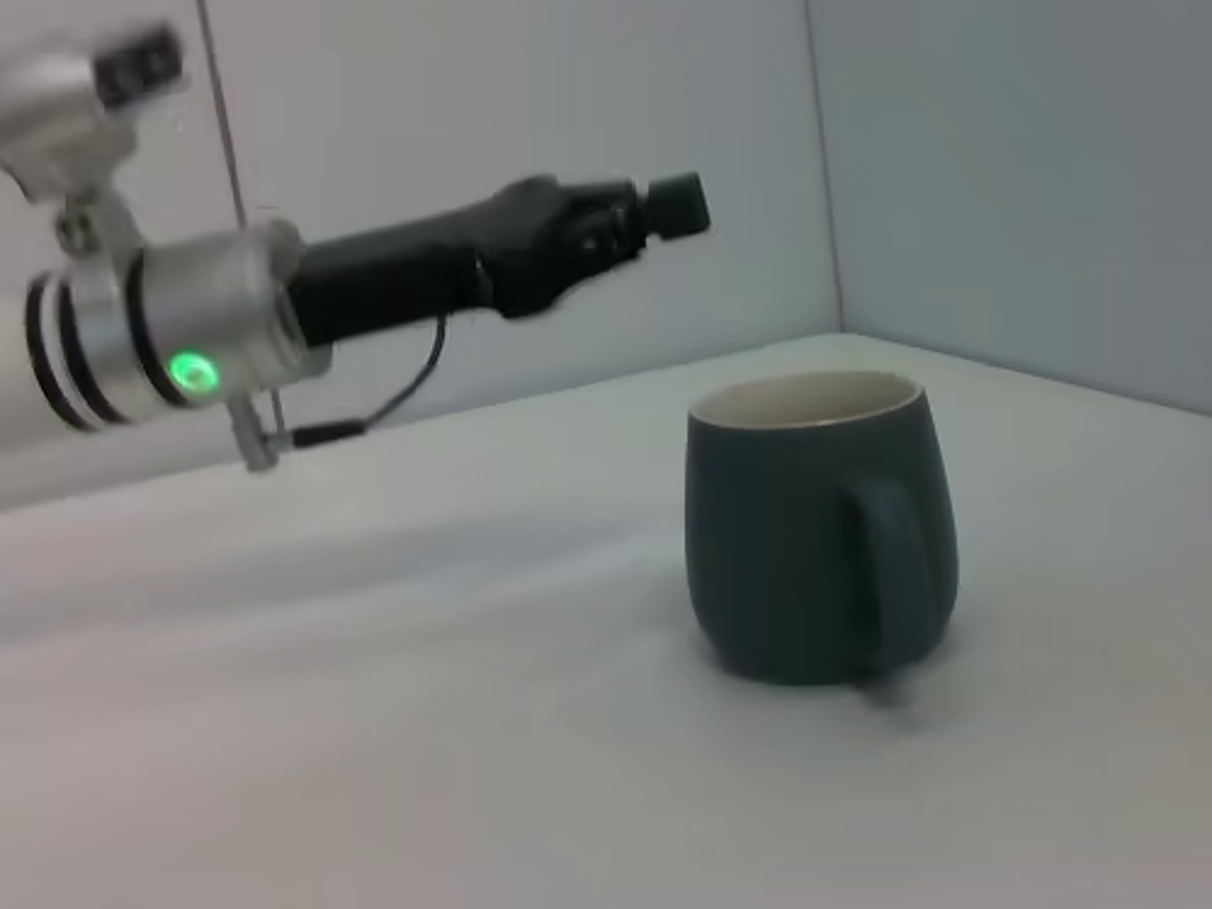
will need to grip the cup near <822, 557>, how wide is it
(in centimeters)
Answer:
8.9 centimeters
Find the depth of the cup near <822, 557>. (in centimeters)
Answer:
47.5 centimeters
